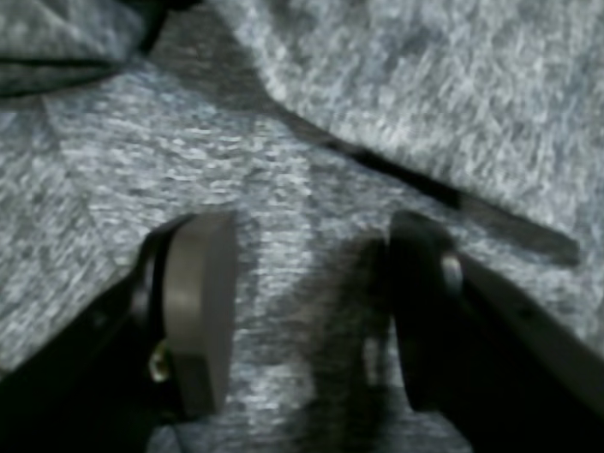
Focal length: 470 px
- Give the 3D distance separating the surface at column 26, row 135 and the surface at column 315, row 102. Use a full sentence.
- The segment joining the surface at column 26, row 135 and the surface at column 315, row 102 has a length of 0.070 m.
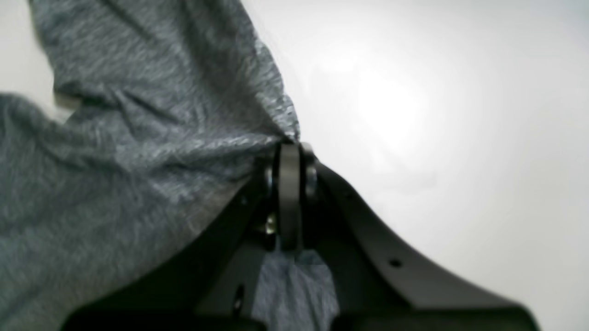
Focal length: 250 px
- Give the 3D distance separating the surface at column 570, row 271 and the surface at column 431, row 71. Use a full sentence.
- The segment joining the surface at column 570, row 271 and the surface at column 431, row 71 has a length of 0.218 m.
